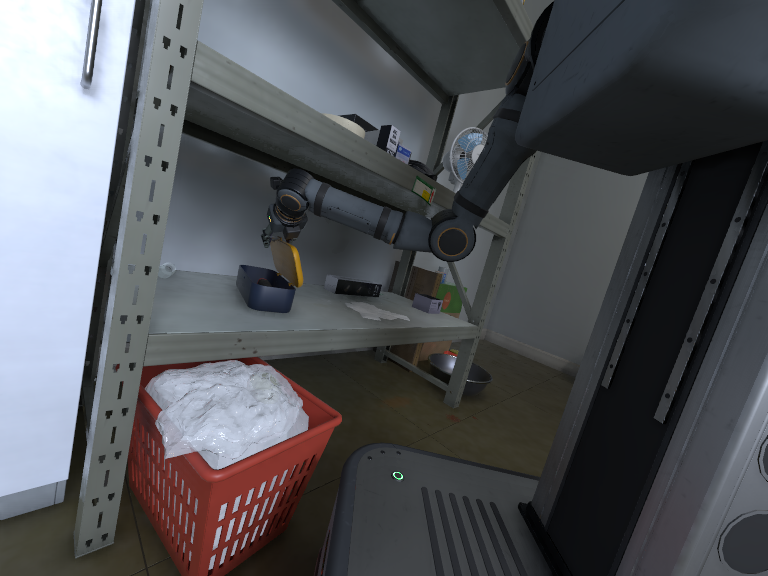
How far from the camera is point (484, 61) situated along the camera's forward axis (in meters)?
1.175

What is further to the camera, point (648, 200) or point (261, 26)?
point (261, 26)

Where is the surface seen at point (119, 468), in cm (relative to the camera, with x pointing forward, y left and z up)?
(50.3, 42.1, -28.7)

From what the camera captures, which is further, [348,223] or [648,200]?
[348,223]

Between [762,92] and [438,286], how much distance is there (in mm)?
1379

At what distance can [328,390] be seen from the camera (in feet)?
4.010

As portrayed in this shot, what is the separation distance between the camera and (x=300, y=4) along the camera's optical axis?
42.19 inches

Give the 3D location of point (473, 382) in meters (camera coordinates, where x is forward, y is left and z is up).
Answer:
(1.448, -0.409, -0.432)

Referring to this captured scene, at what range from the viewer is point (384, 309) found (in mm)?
1142

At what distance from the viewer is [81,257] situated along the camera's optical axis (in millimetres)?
486

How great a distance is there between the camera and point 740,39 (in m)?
0.205

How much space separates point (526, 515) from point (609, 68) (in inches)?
22.10

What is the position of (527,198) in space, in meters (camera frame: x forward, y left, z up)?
(2.742, -1.243, 0.776)

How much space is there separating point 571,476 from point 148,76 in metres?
0.756

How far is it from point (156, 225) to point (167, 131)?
0.129 meters

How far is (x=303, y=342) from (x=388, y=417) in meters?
0.601

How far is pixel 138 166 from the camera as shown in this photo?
0.420 meters

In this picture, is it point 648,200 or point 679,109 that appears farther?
point 648,200

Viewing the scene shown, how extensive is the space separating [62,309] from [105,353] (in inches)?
4.54

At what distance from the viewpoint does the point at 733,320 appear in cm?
28.3

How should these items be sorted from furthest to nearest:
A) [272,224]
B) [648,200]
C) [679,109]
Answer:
1. [272,224]
2. [648,200]
3. [679,109]

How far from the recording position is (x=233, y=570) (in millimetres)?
534

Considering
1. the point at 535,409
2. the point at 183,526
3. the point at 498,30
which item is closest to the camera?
the point at 183,526
